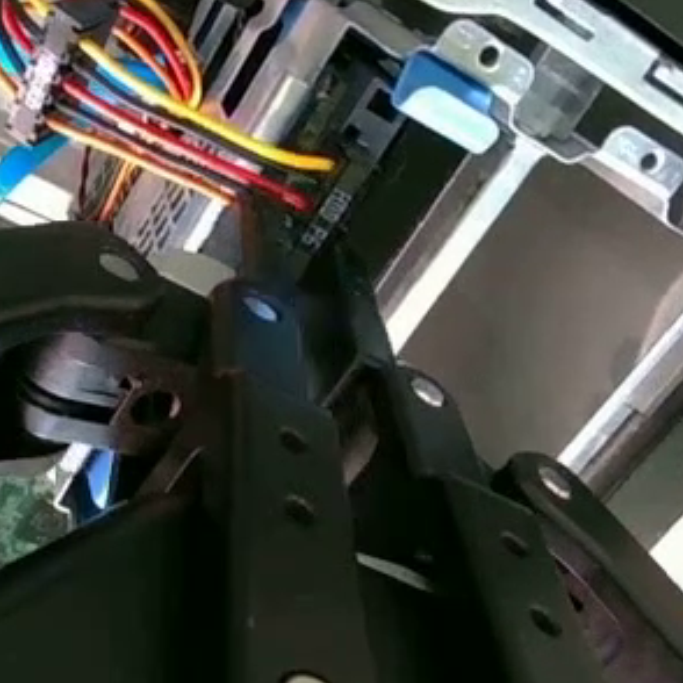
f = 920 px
Prompt: What is the longest dimension of the blue latch at (449, 91)? Give it in millimetres.
Response: around 18 mm

Prompt: How much jaw opening does the blue latch at (449, 91) require? Give it in millimetres.
Response: 10 mm

Prompt: How far from the camera would you say the blue latch at (449, 91) is? Give it in millimetres.
Response: About 139 mm.

